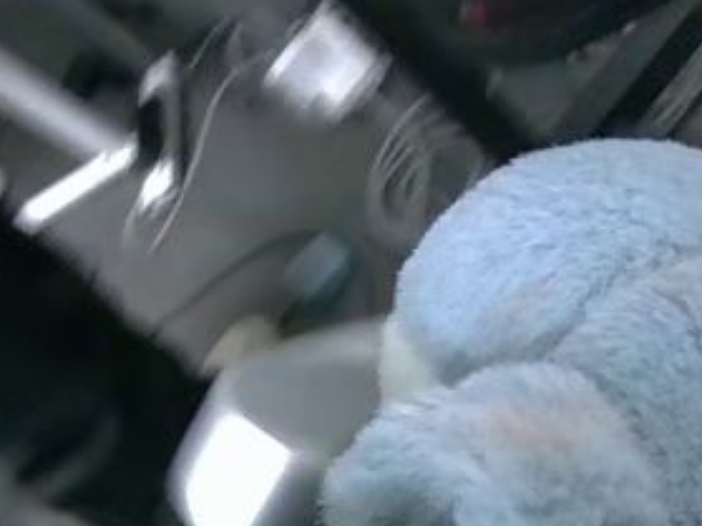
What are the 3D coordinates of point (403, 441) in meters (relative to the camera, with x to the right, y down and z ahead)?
(0.004, 0.012, 0.069)

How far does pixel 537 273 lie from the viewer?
8.7 centimetres

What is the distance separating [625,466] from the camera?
0.220 ft

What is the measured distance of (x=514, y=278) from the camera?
8.8cm

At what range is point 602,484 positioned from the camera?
6.6 centimetres

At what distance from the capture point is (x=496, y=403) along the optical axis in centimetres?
6.8

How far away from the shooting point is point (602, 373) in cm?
7.3

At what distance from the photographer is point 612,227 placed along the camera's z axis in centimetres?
8.8

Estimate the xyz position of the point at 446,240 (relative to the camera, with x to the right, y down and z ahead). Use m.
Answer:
(0.010, -0.002, 0.099)

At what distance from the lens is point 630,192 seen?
0.09 meters

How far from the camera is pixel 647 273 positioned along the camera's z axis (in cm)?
8.2

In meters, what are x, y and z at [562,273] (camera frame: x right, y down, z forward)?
(0.018, 0.001, 0.086)
